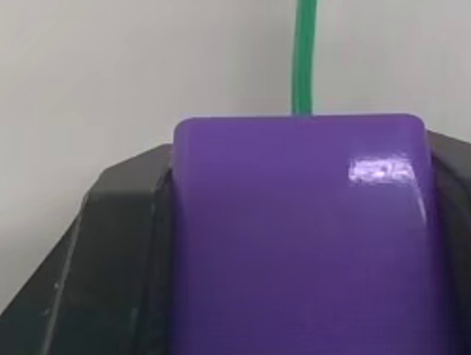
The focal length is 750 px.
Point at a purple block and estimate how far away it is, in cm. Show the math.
Pixel: (311, 295)
Endpoints: (175, 274), (446, 271)
Span in the image = sqrt((446 - 175)^2 + (274 - 271)^2) = 271 px
Real span: about 2.7 cm
Distance = focal length * real span / span in the image = 750 * 2.7 / 271 = 7.5 cm
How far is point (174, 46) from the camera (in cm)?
11.3
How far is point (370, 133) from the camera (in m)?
0.082
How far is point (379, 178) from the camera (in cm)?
7.9
